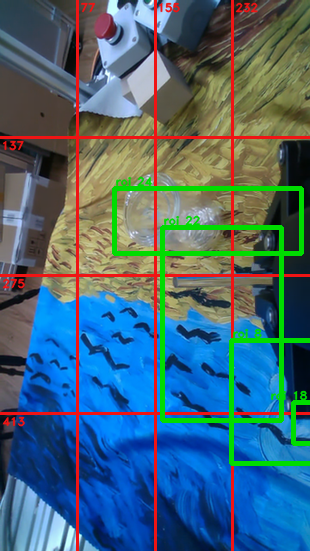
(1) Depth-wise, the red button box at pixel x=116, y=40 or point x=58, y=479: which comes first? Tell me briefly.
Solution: That would be the red button box at pixel x=116, y=40.
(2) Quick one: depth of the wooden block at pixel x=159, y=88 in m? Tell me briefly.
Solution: I'd estimate 0.52 m.
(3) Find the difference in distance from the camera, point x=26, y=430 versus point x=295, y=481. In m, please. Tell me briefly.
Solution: Around 0.30 m, I think.
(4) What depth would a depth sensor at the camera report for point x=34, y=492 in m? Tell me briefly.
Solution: Maybe 0.69 m.
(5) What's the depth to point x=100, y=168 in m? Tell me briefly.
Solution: Maybe 0.66 m.
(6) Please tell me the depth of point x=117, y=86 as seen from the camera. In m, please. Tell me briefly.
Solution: I'd say 0.63 m.
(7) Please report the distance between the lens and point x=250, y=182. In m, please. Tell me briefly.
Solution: Point x=250, y=182 sits about 0.49 m away.
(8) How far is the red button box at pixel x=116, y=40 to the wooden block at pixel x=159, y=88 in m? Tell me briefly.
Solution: Roughly 0.11 m.
